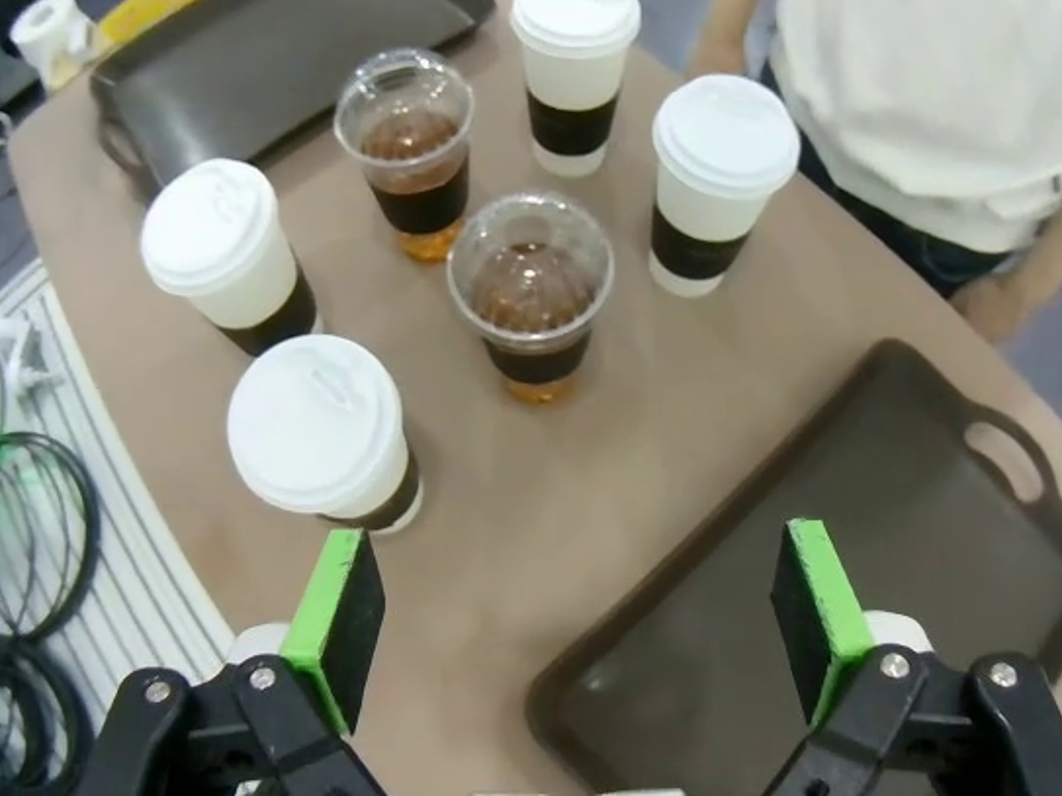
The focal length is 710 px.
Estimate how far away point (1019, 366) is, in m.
1.584
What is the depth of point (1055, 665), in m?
0.413
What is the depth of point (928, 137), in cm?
53.7
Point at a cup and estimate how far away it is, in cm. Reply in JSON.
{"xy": [724, 132], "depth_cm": 40.5}
